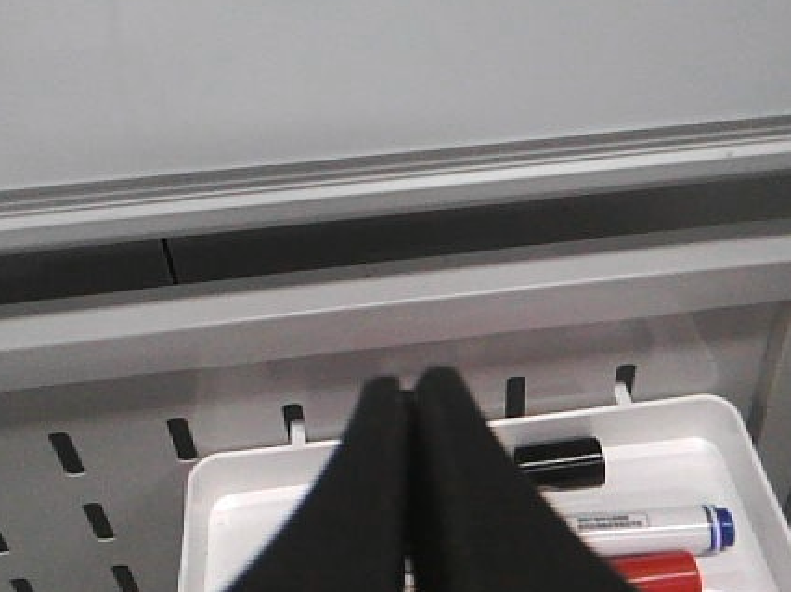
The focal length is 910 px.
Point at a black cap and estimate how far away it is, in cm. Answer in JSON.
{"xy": [563, 464], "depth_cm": 33.2}
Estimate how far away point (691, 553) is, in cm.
30.4
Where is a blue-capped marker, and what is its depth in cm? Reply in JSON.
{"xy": [650, 526], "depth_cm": 30.8}
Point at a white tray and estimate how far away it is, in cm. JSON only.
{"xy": [749, 459], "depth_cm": 31.7}
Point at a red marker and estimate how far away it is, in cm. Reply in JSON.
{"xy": [650, 572], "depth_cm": 29.6}
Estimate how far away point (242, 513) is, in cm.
32.0
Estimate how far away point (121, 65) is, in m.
0.23
